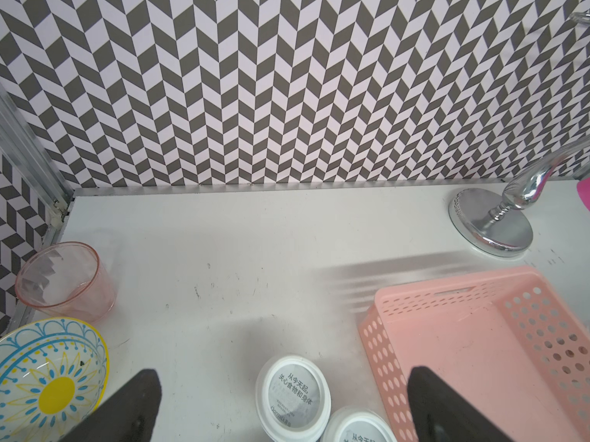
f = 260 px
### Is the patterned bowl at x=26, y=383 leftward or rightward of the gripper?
left

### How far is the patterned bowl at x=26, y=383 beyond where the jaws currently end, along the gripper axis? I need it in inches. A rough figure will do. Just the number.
4

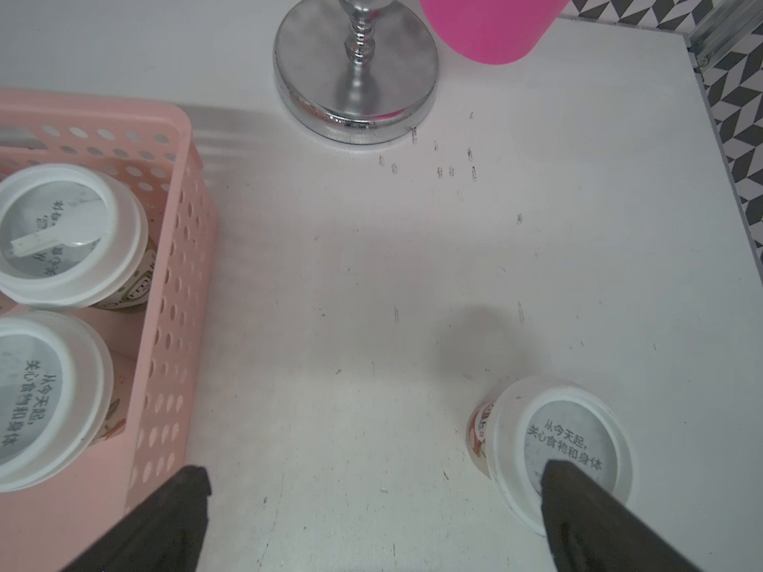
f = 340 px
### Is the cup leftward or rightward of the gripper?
right

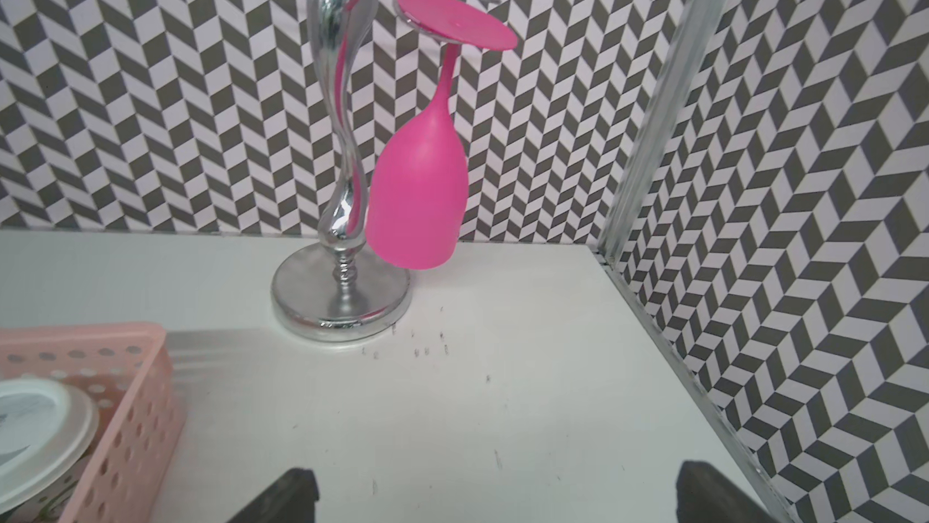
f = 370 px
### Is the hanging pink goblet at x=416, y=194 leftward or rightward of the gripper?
left

